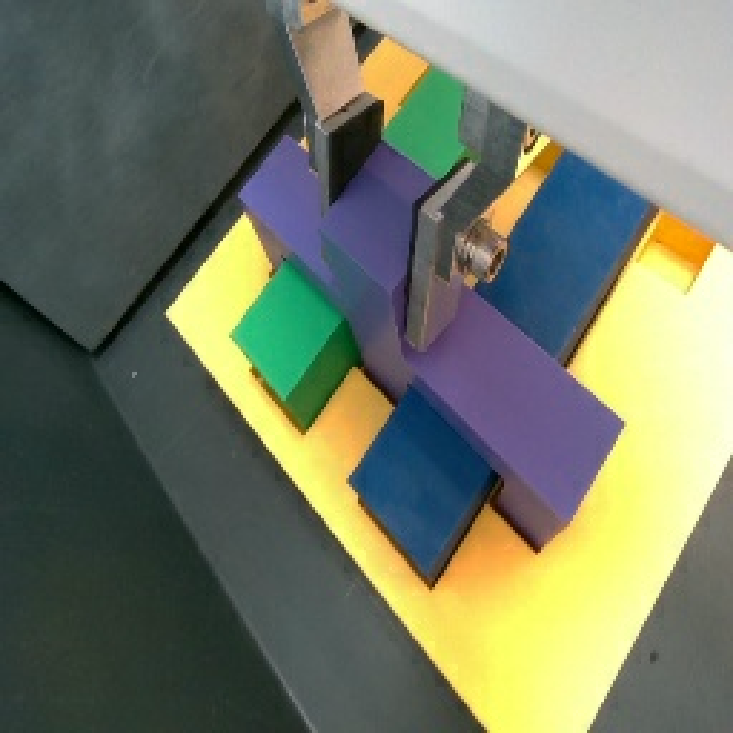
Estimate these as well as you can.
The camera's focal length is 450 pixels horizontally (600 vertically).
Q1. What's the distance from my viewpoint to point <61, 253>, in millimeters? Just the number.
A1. 292

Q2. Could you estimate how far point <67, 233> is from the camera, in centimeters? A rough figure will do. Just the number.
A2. 29

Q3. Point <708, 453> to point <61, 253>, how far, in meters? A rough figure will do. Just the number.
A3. 0.36

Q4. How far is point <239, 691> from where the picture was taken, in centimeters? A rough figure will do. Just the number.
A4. 20

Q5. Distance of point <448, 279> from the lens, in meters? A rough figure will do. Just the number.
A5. 0.13

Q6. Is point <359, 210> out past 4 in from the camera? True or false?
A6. True.

